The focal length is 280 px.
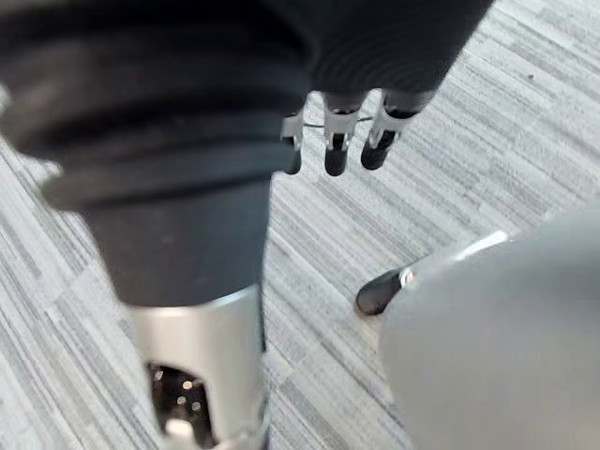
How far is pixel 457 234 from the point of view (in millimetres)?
536

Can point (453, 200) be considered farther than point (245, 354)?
Yes

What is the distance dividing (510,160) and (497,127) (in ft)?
0.243

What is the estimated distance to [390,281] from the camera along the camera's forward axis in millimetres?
530

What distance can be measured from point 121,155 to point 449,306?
0.624ft

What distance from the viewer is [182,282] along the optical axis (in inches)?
2.45

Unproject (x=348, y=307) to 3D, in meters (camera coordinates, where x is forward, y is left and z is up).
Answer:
(0.557, -0.110, -0.142)

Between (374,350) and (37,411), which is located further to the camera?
(37,411)

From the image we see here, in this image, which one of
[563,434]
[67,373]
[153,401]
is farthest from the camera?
[67,373]

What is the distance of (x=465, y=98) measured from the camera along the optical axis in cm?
57.9

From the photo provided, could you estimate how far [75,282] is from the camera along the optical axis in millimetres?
725

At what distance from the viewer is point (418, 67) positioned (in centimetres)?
6.4

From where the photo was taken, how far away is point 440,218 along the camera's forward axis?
549 millimetres

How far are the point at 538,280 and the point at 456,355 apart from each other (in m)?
0.060

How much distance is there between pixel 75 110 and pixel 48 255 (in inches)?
37.28

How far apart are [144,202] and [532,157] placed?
0.683 metres

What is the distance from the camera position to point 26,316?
75.0 cm

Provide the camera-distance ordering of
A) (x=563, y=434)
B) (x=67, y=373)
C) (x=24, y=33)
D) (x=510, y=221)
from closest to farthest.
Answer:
1. (x=24, y=33)
2. (x=563, y=434)
3. (x=510, y=221)
4. (x=67, y=373)

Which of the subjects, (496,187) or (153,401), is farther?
(496,187)

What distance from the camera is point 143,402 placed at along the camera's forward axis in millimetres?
618

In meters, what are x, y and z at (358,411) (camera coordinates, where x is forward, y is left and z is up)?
(0.517, -0.121, -0.321)

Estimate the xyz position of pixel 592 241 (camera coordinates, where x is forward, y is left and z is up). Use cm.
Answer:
(12.8, -13.9, -0.3)

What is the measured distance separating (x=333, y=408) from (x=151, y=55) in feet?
1.977
